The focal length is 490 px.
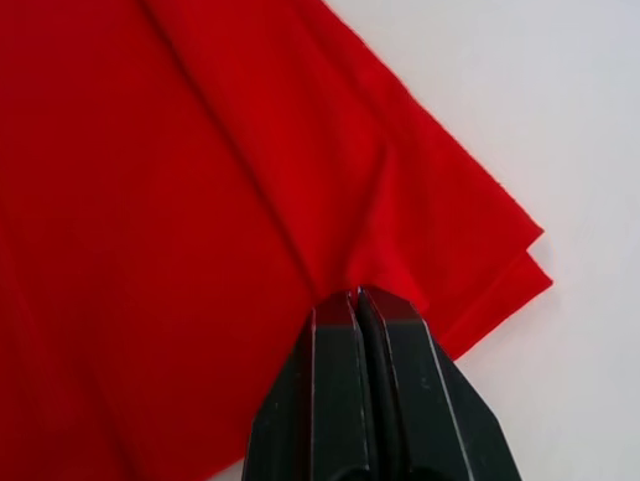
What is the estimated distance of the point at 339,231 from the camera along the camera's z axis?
11.0 cm

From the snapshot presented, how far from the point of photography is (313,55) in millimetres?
140

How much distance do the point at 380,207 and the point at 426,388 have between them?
5.5 cm

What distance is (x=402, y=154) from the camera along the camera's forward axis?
4.72 inches

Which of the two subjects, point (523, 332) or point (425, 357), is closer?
point (425, 357)

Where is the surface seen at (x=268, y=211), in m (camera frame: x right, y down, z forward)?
(-0.012, -0.007, 0.115)

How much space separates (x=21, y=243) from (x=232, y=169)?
0.174 ft

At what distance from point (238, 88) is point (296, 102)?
0.016m

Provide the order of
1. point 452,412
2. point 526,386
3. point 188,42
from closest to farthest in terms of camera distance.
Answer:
point 452,412, point 526,386, point 188,42

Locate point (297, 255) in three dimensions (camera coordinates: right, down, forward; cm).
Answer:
(-0.5, 0.4, 10.9)

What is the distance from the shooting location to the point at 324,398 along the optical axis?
2.38 inches

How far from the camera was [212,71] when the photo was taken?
13.5 centimetres

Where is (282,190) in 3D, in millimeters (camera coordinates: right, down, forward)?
(-9, -12, 116)

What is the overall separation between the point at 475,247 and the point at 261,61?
0.263ft

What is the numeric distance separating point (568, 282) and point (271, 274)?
0.067 meters

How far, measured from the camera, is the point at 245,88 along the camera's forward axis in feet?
0.436

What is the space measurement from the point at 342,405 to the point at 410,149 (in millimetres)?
77

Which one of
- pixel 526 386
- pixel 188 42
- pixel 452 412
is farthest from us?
pixel 188 42

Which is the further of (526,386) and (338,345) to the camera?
(526,386)

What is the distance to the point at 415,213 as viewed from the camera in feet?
0.363

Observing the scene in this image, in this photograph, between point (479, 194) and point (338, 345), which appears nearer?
point (338, 345)

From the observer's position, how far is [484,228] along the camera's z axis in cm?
11.0

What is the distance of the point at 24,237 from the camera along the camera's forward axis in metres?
0.117
